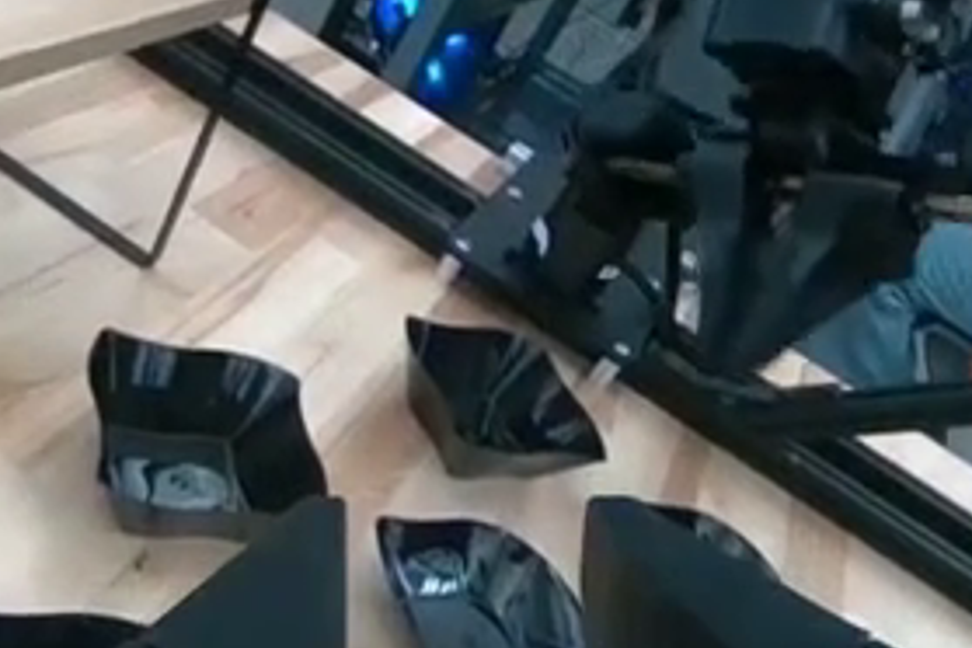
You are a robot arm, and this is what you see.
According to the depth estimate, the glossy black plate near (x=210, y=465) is 450 millimetres from the camera.
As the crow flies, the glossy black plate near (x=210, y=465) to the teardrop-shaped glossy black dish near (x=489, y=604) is 122 millimetres.
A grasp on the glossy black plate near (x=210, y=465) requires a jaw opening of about 81 millimetres.
